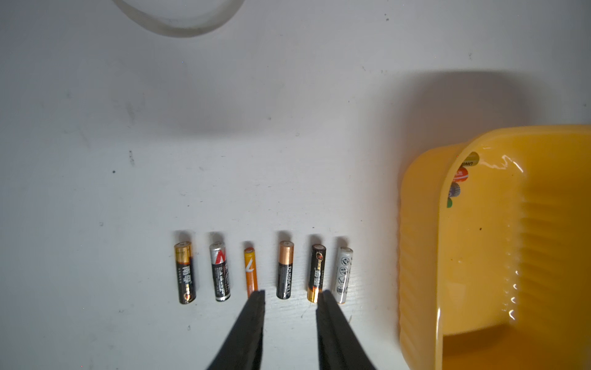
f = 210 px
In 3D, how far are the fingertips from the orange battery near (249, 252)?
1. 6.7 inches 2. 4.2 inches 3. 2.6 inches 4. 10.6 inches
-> 2
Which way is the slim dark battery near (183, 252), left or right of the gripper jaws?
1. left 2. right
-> 1
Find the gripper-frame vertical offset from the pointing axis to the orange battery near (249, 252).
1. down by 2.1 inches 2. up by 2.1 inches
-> 1
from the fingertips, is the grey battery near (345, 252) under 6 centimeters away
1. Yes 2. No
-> 2
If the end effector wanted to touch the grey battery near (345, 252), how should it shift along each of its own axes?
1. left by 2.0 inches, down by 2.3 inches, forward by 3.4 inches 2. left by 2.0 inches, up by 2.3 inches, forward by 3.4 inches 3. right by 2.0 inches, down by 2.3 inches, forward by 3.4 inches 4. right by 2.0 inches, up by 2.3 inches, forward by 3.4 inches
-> 3
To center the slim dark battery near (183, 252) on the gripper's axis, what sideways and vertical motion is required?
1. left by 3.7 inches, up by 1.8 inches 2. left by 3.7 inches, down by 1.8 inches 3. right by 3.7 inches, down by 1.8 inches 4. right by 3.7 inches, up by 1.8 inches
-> 2
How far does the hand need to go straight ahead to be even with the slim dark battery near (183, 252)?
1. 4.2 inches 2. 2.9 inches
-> 2
